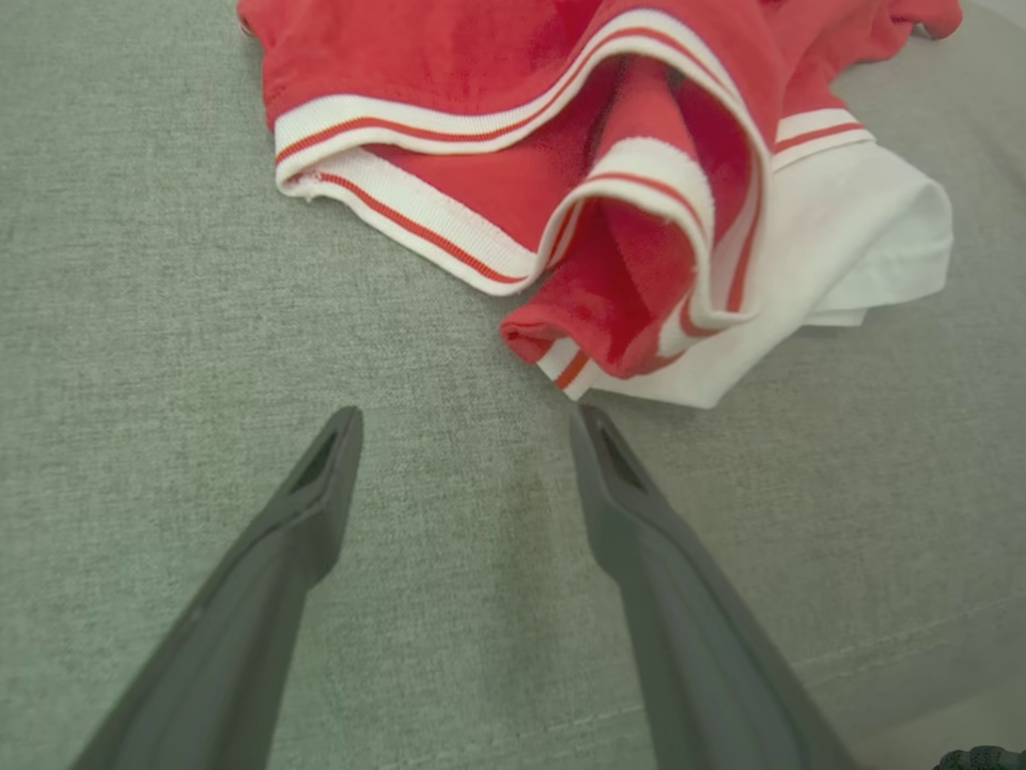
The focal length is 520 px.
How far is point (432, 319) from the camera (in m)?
0.14
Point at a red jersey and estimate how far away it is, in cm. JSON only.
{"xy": [461, 65], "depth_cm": 16.9}
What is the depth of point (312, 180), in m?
0.15
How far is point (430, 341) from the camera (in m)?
0.14
